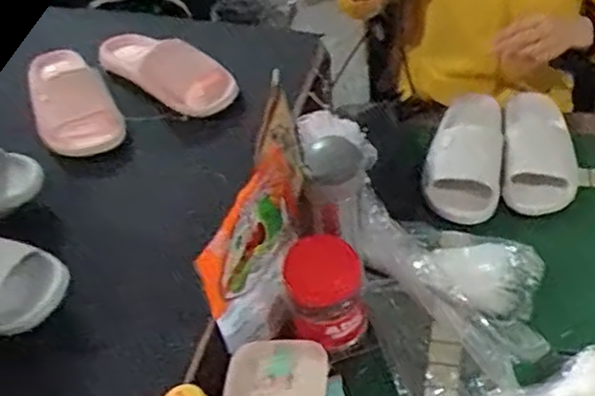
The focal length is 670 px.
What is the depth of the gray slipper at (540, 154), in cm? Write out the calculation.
Opposite edges: (537, 93), (534, 217)
True span parallel to the image plane ~ 18.9 cm
Span in pixels = sqrt((537 - 534)**2 + (217 - 93)**2) = 124 px
Depth = focal length * true span / span in pixels = 670 * 18.9 / 124 = 102.1 cm
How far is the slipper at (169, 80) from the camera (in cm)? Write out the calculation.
Opposite edges: (112, 36), (229, 106)
True span parallel to the image plane ~ 20.6 cm
Span in pixels = sqrt((229 - 112)**2 + (106 - 36)**2) = 136 px
Depth = focal length * true span / span in pixels = 670 * 20.6 / 136 = 101.5 cm
